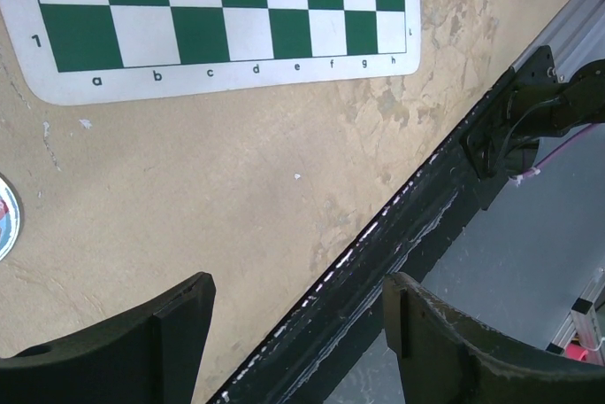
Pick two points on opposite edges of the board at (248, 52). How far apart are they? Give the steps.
Physical size ≈ 33.3 cm
Edges: (15, 52), (419, 52)
Size in pixels = 419 − 15 = 404 px
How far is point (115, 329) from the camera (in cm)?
8.7
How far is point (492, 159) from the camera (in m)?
0.473
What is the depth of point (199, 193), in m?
0.296
